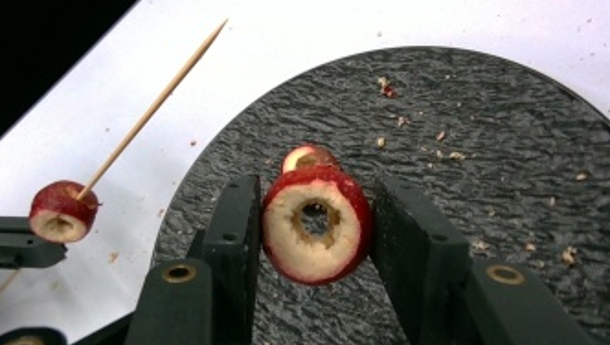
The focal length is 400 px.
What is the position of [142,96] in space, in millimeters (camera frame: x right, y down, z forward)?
(-142, -67, 340)

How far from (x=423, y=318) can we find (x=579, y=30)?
19.6cm

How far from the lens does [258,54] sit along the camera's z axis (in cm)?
30.2

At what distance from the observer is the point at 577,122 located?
158 mm

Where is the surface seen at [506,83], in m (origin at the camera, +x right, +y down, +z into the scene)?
(0.088, -0.039, 0.180)

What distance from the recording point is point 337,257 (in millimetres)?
94

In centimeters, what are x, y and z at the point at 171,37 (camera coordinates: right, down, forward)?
(-12.8, -13.0, 37.5)

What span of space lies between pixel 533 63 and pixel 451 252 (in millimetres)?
173

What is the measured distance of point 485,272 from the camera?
2.62 inches

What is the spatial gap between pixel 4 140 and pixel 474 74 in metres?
0.463

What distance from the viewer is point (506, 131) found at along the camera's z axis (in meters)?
0.174

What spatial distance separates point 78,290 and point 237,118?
15.1 centimetres

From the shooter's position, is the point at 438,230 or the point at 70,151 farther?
the point at 70,151

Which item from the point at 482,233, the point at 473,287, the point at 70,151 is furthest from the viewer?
the point at 70,151

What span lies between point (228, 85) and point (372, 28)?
0.361ft

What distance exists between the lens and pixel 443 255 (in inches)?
2.78

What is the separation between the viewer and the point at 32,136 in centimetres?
38.9

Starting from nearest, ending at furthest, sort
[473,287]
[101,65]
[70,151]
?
1. [473,287]
2. [70,151]
3. [101,65]

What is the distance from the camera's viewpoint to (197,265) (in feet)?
0.221

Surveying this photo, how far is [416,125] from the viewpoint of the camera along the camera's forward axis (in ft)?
0.645

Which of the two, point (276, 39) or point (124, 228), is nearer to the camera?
point (124, 228)

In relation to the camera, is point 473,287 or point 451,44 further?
point 451,44
